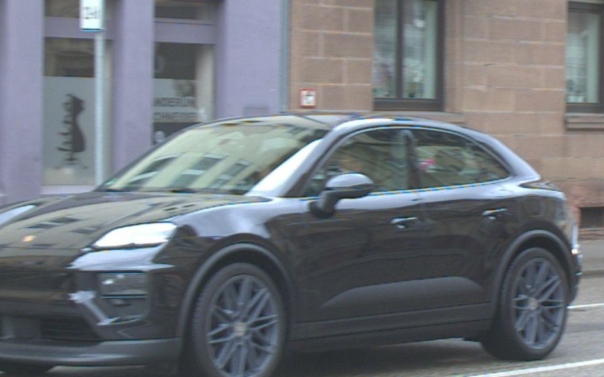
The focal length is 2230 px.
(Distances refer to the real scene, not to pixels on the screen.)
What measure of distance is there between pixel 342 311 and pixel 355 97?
13.0 meters

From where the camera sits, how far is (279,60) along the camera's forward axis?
24610 mm

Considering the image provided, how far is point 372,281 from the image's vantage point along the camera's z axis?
1316cm

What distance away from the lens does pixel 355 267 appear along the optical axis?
13.2m

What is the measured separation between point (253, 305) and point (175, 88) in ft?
37.1

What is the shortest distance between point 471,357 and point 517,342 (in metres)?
0.78

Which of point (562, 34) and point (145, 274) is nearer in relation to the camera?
point (145, 274)

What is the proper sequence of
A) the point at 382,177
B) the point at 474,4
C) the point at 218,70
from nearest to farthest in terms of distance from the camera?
the point at 382,177
the point at 218,70
the point at 474,4

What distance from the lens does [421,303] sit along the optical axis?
13735 mm

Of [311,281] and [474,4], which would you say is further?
[474,4]

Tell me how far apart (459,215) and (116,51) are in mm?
10113

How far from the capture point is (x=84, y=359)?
482 inches

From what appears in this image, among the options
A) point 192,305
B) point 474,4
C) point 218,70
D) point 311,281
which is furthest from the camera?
point 474,4

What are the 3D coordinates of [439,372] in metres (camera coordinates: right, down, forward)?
(0.89, 1.18, 14.39)

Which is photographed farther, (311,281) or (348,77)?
(348,77)

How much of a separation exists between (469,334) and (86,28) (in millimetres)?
9439

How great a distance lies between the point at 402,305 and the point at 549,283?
5.60 feet

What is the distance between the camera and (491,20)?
27.8m

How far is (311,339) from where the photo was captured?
1293cm

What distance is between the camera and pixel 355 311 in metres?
13.2

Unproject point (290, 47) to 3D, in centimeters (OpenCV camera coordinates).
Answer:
(-12, -155, 2472)

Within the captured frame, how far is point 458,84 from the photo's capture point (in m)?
27.7

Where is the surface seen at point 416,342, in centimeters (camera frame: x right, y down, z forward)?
(69, 93, 1353)
